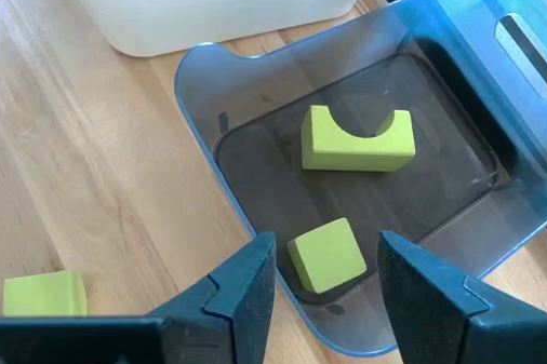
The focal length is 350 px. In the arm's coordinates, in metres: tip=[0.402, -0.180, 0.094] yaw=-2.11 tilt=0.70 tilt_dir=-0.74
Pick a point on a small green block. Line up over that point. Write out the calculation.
Small green block: pixel (328, 259)
Spot straight below the gripper: (290, 270)
Error right in the image ≈ 0.017 m
Error up in the image ≈ 0.004 m
Image right, in the arm's axes = (cos(yaw), sin(yaw)) = (cos(-2.11), sin(-2.11)) = (-0.513, -0.858)
Image up, in the arm's axes = (-sin(yaw), cos(yaw)) = (0.858, -0.513)
Move = error right × image right + error up × image up = 0.017 × (-0.513, -0.858) + 0.004 × (0.858, -0.513) = (-0.005, -0.017) m
Target = tip + move = (0.402, -0.180) + (-0.005, -0.017) = (0.397, -0.197) m
Length of the move = √((-0.005)² + (-0.017)²) = 0.018 m
Lined up before the move (within 0.02 m)? 0.018 < 0.02, so yes
